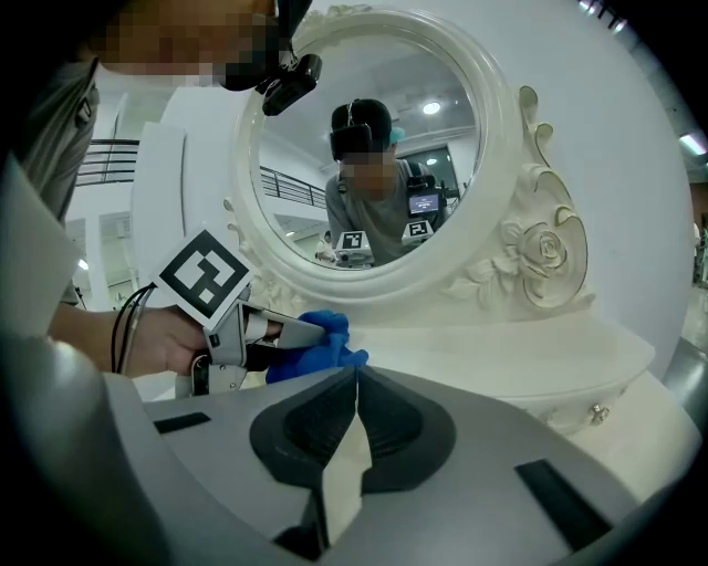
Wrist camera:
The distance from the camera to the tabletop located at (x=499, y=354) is 163 millimeters.
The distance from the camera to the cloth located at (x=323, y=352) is 191 millimeters.
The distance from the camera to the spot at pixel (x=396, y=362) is 209 millimeters.
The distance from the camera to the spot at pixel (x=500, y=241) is 170 millimeters.
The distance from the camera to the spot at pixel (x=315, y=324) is 209 millimeters.
